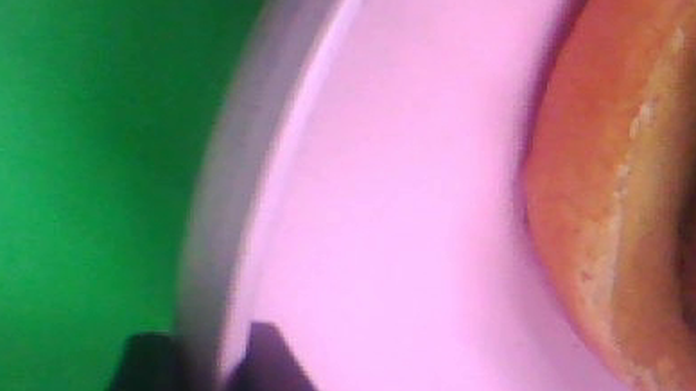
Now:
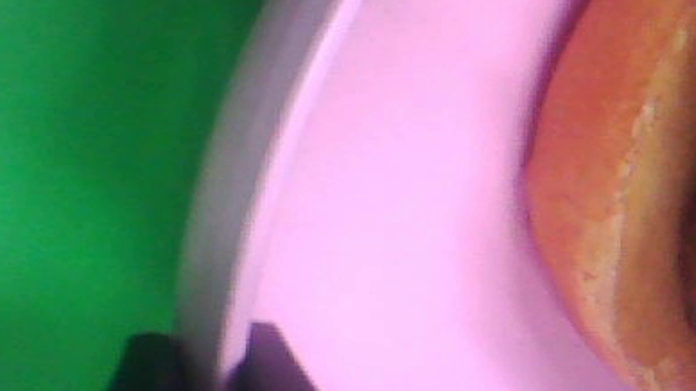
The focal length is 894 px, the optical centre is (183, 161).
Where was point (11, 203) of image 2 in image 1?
[128, 220]
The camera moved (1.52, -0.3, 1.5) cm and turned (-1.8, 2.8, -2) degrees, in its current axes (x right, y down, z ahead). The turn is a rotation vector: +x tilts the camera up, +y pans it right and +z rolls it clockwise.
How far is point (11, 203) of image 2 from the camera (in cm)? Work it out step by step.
Same point in image 1: (128, 220)
Lens distortion: small
Without the rotation = (128, 220) rotated by (1.8, -2.8, 2) degrees = (83, 189)
Disparity in x = 83 - 11 = 72 px
Pixels from centre = 83 - 183 = -100 px
Depth = (focal length * move right - pixels from centre * move ahead) / disparity = (894 * 1.52 - (-100) * 1.5) / 72 = (1358.88 - (-150)) / 72 = 1508.88 / 72 = 21.0 cm
